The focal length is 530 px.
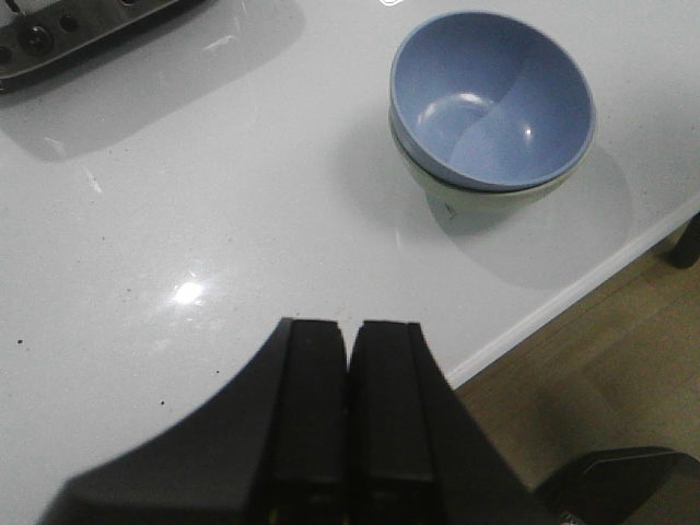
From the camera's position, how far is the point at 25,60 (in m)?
0.46

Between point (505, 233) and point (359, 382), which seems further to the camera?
point (505, 233)

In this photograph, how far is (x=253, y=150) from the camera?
0.43 metres

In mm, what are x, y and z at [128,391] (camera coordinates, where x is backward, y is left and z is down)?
(-345, 142, 98)

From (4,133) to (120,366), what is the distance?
0.26 meters

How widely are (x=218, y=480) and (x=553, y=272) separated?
0.33 meters

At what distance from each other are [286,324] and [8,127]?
47.7 cm

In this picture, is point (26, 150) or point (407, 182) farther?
point (26, 150)

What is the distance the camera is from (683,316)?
1064 mm

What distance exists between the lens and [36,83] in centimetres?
48.5

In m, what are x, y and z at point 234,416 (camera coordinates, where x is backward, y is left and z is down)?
(-0.079, 0.017, 0.026)

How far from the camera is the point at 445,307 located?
13.88 inches

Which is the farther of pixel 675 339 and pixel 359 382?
pixel 675 339

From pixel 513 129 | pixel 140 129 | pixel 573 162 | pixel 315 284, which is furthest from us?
pixel 140 129

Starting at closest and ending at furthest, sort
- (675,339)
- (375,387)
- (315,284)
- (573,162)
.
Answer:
(375,387)
(573,162)
(315,284)
(675,339)

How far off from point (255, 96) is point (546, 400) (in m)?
0.83

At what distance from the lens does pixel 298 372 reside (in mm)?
94

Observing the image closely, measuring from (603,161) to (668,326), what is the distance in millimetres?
823

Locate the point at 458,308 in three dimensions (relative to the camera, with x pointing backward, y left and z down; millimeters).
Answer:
(-352, -71, 46)

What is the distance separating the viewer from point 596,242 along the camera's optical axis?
1.202 ft

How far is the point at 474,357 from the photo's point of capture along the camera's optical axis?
33.6 cm

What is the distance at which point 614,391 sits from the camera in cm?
101.0

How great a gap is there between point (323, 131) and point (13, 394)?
0.936 feet
